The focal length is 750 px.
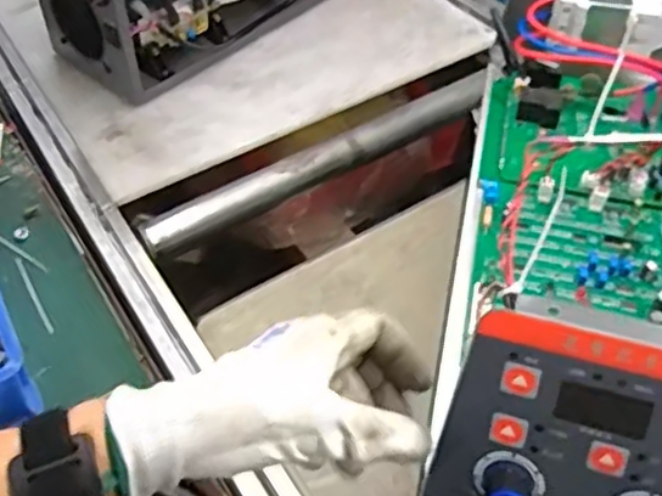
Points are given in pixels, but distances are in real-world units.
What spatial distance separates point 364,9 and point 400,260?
18.65 inches

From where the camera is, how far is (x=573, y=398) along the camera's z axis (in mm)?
364

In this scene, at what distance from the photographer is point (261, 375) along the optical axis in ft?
1.202

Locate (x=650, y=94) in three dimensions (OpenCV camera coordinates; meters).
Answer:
(0.246, -0.121, 0.591)

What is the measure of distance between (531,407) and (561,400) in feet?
0.047

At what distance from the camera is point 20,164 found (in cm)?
84.8

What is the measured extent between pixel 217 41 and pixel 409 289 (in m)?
0.490

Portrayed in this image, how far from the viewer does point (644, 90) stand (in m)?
0.592

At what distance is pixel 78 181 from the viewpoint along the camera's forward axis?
33.82 inches

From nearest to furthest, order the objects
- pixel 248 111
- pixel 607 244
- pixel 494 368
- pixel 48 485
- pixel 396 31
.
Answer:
1. pixel 48 485
2. pixel 494 368
3. pixel 607 244
4. pixel 248 111
5. pixel 396 31

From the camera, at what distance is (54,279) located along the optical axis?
73.6 centimetres

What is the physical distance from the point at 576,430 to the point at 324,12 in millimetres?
843

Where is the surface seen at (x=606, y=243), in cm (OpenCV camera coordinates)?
(17.9, -0.5, 51.2)

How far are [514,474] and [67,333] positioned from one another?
0.454 meters

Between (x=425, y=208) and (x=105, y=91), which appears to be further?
(x=105, y=91)

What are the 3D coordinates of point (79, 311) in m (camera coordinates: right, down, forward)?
(-0.238, 0.059, 0.714)

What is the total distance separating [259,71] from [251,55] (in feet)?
0.131

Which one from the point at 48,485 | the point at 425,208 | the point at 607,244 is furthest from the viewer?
the point at 425,208

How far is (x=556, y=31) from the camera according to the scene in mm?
621

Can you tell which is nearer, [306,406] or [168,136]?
[306,406]

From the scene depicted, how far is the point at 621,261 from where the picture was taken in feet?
1.636

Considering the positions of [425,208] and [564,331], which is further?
[425,208]

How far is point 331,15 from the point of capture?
3.532 feet
